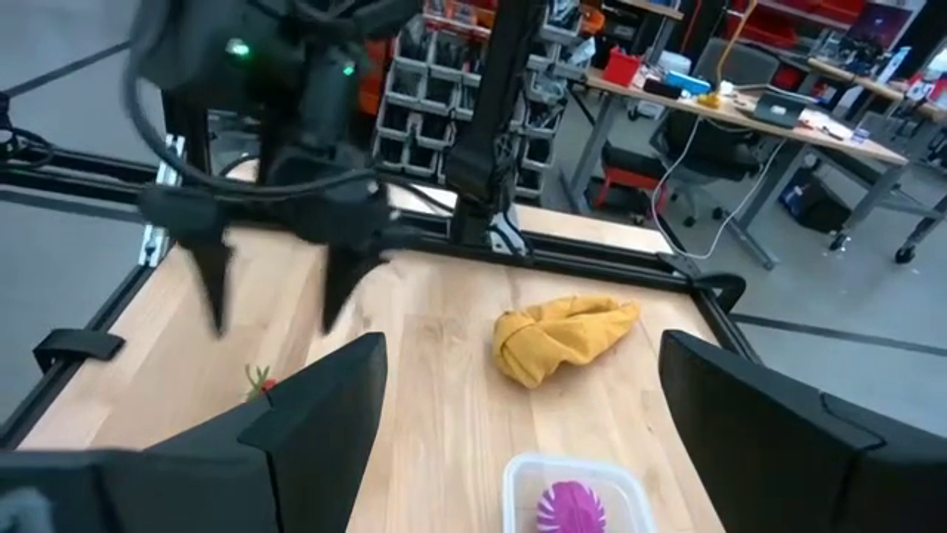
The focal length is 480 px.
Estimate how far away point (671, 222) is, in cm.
295.1
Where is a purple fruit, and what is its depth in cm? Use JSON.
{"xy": [570, 508], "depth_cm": 37.0}
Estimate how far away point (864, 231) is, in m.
3.713
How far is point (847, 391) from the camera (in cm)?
210.8
